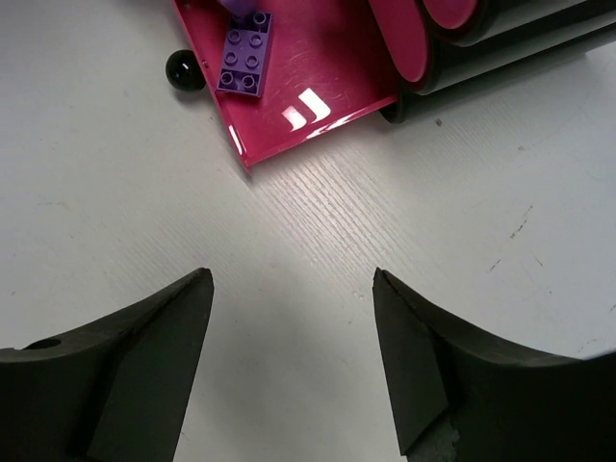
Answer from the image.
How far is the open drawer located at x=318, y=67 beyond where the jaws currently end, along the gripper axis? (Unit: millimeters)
Approx. 210 millimeters
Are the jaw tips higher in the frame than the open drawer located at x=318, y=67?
No
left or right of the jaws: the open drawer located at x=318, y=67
Right
